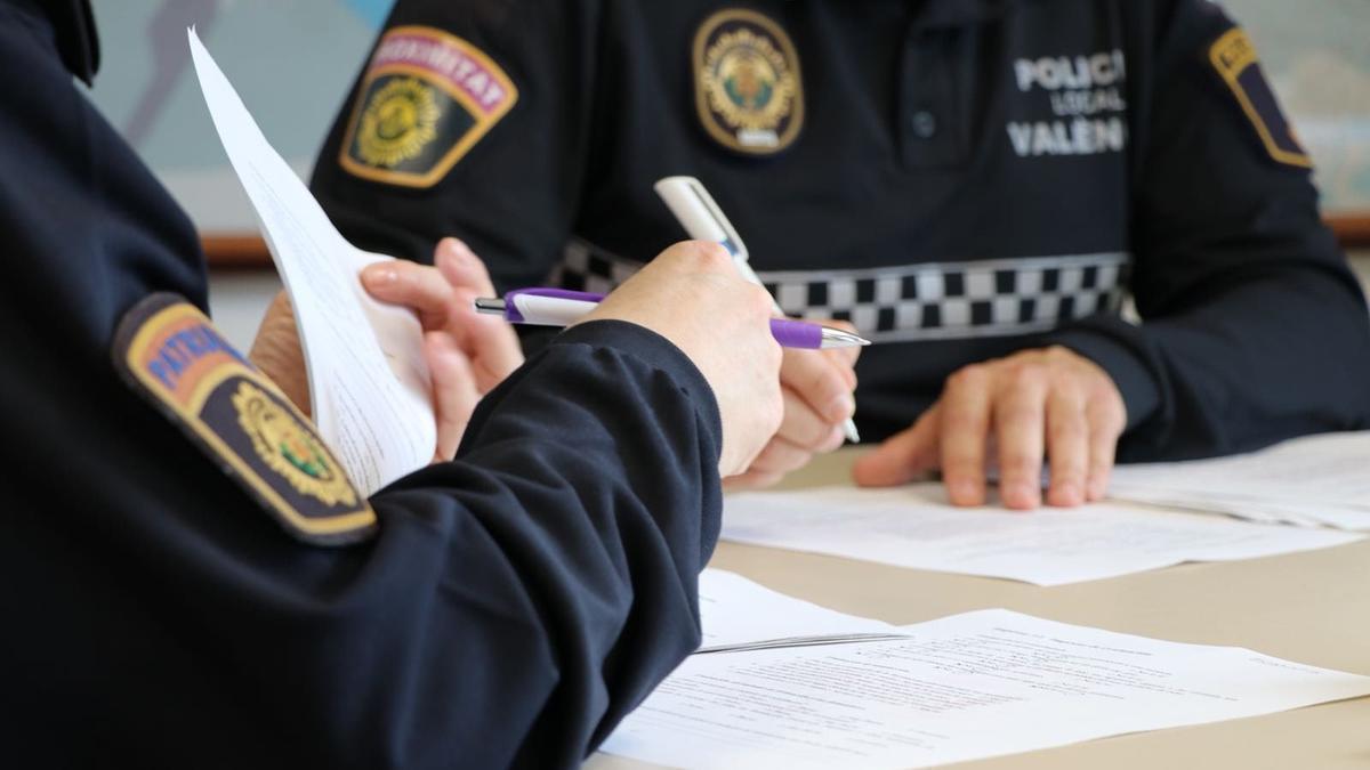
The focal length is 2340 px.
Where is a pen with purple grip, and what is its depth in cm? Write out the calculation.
Pixel: (585, 301)
Opposite edges: (475, 301), (868, 340)
Span in pixels = sqrt((868 - 475)^2 + (340 - 301)^2) = 395 px
Physical span: about 14.3 cm
Distance = focal length * physical span / span in pixels = 2340 * 14.3 / 395 = 84.7 cm
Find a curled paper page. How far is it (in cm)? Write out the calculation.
Pixel: (330, 308)
Opposite edges: (191, 29), (409, 469)
Span in pixels = sqrt((409 - 191)^2 + (469 - 29)^2) = 491 px
Physical span: about 16.9 cm
Distance = focal length * physical span / span in pixels = 2340 * 16.9 / 491 = 80.5 cm
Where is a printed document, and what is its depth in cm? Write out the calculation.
Pixel: (1001, 533)
Opposite edges: (727, 523), (1358, 539)
Span in pixels = sqrt((1358 - 727)^2 + (539 - 523)^2) = 631 px
Physical span: about 26.6 cm
Distance = focal length * physical span / span in pixels = 2340 * 26.6 / 631 = 98.6 cm
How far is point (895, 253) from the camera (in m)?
1.311
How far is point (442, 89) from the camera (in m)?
1.217
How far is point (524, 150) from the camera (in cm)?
124.1
